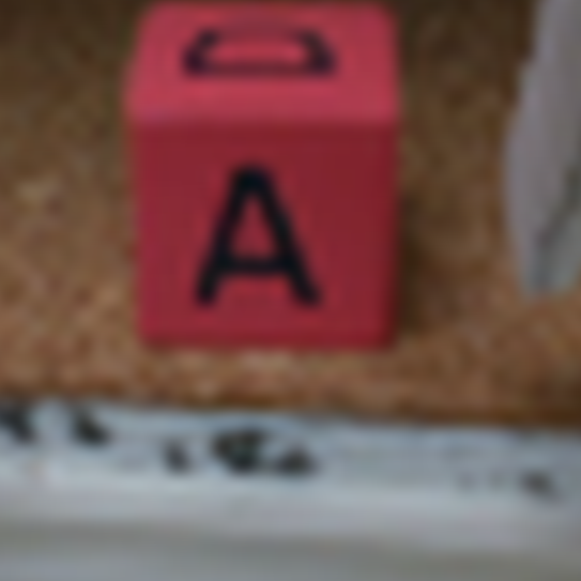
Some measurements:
The scene depth at pixel 267,68 is 21.2 centimeters.
The scene depth at pixel 313,512 is 21.4 centimeters.
The scene depth at pixel 38,466 is 21.9 centimeters.
